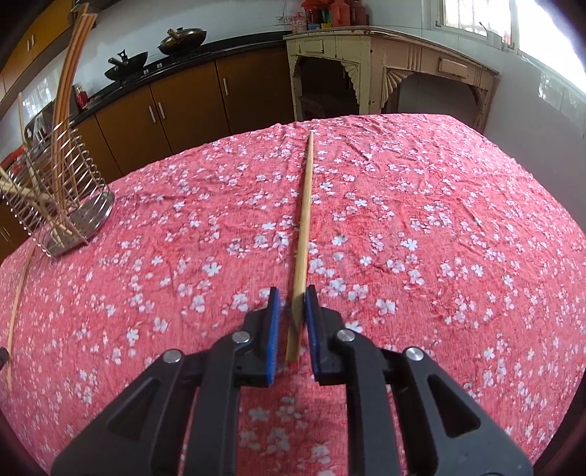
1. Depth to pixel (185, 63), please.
0.775 meters.
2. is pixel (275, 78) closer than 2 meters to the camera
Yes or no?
Yes.
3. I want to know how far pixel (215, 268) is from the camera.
0.144 meters from the camera.
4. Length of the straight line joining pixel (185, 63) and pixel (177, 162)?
Roughly 1.018 meters in a straight line.
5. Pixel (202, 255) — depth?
The camera is 0.153 meters from pixel (202, 255).
